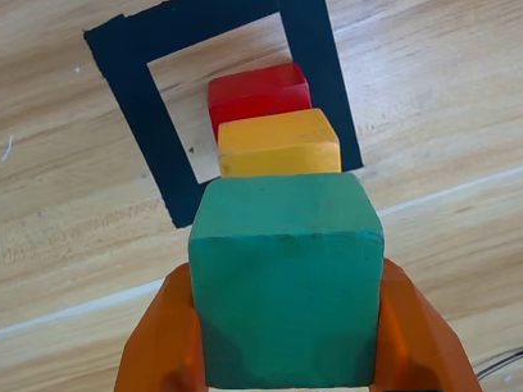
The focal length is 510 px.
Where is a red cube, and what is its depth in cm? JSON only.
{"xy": [276, 89], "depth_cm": 19.6}
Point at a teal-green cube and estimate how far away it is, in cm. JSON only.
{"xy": [285, 246], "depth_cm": 11.1}
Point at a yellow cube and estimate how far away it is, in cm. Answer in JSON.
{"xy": [296, 142], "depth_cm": 16.6}
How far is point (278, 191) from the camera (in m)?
0.128
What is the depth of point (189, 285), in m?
0.128
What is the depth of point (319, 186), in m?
0.129
